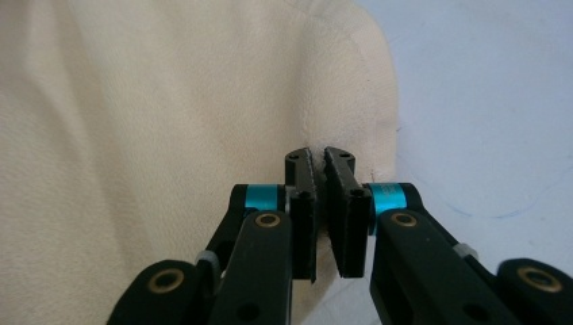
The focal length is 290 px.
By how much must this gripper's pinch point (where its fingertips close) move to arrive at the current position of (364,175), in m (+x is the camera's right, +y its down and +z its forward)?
(0.026, -0.001, 0.020)

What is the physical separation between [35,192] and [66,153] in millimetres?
26

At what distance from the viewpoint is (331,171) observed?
95mm

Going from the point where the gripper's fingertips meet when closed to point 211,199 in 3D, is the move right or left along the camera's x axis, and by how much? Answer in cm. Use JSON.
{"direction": "left", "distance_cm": 4.6}

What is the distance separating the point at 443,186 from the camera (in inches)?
6.39

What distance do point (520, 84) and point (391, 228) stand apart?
0.625 ft

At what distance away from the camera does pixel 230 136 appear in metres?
0.16

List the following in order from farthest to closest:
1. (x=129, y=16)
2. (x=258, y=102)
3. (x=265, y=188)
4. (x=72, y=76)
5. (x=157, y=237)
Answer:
(x=129, y=16) → (x=72, y=76) → (x=258, y=102) → (x=157, y=237) → (x=265, y=188)

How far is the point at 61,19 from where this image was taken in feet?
0.68

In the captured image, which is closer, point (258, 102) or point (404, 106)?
point (258, 102)

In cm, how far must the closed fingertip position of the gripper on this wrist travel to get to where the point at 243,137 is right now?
6.2

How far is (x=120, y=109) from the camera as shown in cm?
17.3

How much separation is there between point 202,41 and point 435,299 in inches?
7.65

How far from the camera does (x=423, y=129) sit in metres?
0.18

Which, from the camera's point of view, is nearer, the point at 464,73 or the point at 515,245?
the point at 515,245

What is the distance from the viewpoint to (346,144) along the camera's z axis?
12.9cm

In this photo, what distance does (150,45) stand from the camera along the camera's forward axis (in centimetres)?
19.7

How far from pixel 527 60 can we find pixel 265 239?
0.23m

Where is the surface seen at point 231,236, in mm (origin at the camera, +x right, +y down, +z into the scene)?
(-14, 19, 75)

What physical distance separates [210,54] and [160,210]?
10.4cm

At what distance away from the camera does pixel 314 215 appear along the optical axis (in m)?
0.08

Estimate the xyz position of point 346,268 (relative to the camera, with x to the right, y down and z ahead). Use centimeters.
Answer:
(1.7, 3.0, 8.2)

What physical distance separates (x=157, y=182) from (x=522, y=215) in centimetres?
19.1

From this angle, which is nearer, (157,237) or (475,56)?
(157,237)

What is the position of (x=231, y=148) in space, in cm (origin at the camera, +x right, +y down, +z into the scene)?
(-3.0, -0.8, 16.1)

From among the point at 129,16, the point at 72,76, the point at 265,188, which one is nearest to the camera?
the point at 265,188

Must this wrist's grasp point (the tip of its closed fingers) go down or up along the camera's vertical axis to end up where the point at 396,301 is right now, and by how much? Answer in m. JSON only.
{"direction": "down", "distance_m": 0.024}
